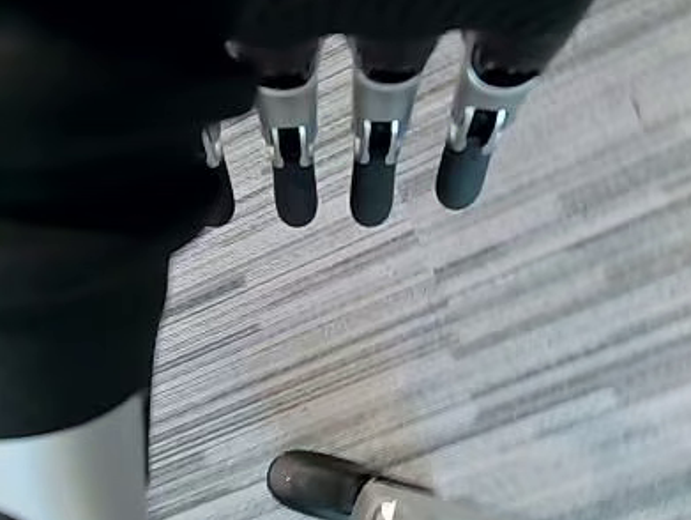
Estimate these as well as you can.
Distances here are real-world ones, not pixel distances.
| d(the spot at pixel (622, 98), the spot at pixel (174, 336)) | 57.6 cm |
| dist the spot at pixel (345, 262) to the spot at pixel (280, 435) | 21.6 cm |
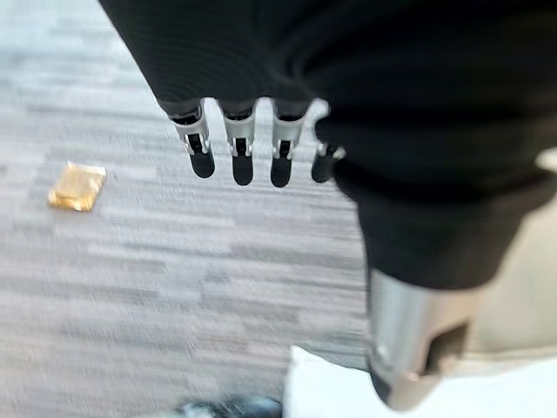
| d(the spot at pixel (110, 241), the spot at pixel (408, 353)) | 66.8 cm |
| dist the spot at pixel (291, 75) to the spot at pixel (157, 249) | 60.9 cm |
